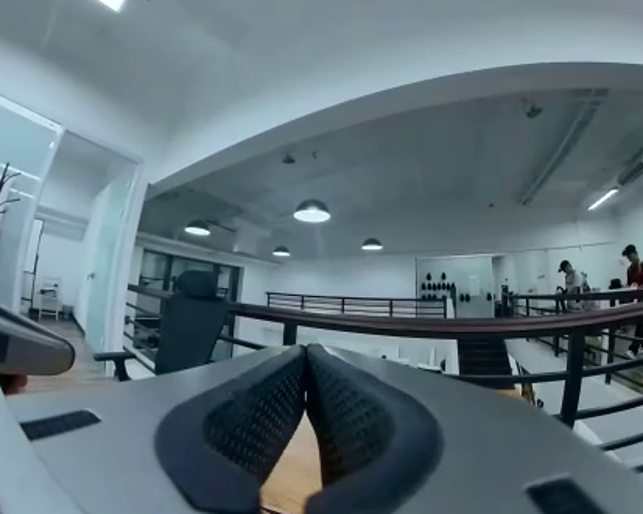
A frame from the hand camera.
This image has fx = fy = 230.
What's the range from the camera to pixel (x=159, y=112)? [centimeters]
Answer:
246.6
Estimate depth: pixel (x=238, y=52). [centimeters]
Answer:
223.8
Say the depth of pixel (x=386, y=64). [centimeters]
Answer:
124.5
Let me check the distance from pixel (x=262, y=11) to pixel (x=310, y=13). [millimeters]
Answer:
573
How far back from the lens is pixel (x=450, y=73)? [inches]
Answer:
40.6
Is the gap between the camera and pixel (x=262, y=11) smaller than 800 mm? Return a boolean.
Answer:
false
